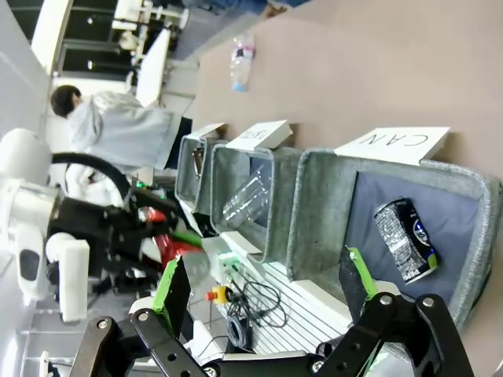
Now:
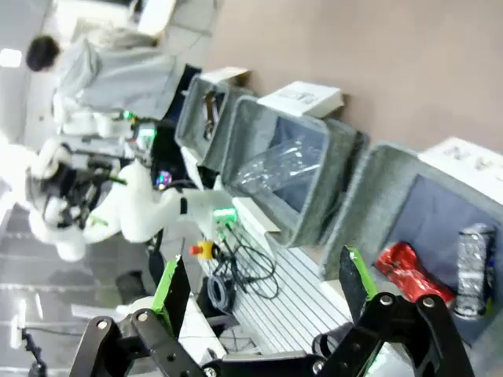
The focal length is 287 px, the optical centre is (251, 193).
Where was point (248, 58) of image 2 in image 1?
[224, 113]
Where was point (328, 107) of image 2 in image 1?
[279, 138]
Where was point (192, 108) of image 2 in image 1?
[185, 166]
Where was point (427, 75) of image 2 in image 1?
[350, 86]
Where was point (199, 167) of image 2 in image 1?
[194, 215]
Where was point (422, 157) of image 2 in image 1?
[339, 151]
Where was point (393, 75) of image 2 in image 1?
[325, 95]
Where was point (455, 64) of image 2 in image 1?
[370, 67]
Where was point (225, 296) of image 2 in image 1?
[242, 334]
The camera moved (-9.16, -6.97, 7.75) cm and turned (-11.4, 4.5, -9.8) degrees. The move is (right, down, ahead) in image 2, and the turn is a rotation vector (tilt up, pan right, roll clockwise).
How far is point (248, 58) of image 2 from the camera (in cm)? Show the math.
In image 1: (224, 113)
Lens distortion: too large to triangulate
Depth ≈ 75.1 cm
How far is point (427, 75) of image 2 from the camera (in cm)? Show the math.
In image 1: (350, 86)
Lens distortion: too large to triangulate
Depth ≈ 35.6 cm
